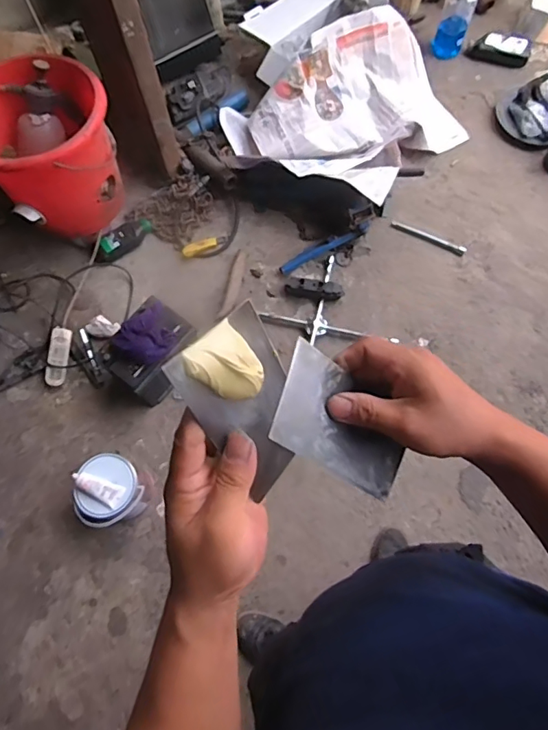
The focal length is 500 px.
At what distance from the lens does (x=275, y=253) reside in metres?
1.610

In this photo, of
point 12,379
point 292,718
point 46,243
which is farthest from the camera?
point 46,243

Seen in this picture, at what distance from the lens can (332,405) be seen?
0.370 meters

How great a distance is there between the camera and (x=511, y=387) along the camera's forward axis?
1.475m

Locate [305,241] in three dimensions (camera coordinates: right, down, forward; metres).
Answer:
(0.103, -0.408, 1.652)

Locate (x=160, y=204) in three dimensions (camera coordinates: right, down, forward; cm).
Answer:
(-37.6, -53.1, 166.1)

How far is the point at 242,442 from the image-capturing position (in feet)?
1.012

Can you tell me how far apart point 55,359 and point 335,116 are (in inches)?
47.11

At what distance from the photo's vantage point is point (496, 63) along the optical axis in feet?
6.353

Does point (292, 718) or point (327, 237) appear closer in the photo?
point (292, 718)

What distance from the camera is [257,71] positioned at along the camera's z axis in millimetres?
1717

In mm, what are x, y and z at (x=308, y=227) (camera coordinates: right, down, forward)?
(112, -445, 1623)

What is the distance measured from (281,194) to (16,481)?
3.676ft

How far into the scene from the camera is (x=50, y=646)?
4.233 ft

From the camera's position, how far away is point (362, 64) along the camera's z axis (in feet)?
5.619

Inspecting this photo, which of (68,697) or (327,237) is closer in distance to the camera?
(68,697)

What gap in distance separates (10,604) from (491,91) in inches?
92.65

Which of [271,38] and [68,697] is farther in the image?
[271,38]

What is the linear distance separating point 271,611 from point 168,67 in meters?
1.874

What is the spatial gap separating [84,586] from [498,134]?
1.982 m

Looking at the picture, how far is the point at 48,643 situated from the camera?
1.294 m

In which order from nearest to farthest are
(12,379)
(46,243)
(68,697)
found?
(68,697) < (12,379) < (46,243)

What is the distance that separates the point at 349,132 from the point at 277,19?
51.1 centimetres
